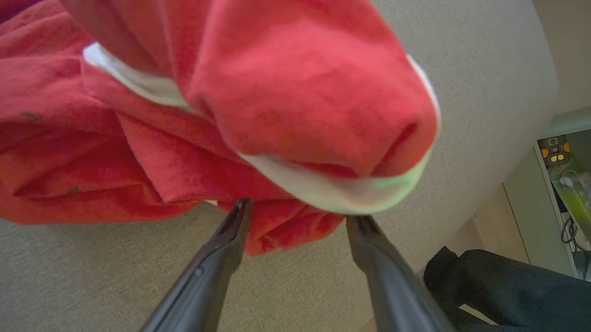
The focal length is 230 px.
Give the depth of the spot at pixel x=413, y=202 relative to the camera. Give it in m.
0.252 meters

does the spot at pixel x=136, y=287 exceed 0.06 meters in distance from the camera
yes

For this image, determine the depth of the spot at pixel x=482, y=92. Give it in m.
0.345 meters

In terms of depth, which comes first from the camera: the spot at pixel x=129, y=228 or the spot at pixel x=402, y=226?
the spot at pixel x=129, y=228

Estimate the distance between the camera and the spot at pixel x=546, y=310. Give it in m.
0.436 meters

From the camera, how far is the spot at pixel x=500, y=266? Give it in m.
0.566 meters

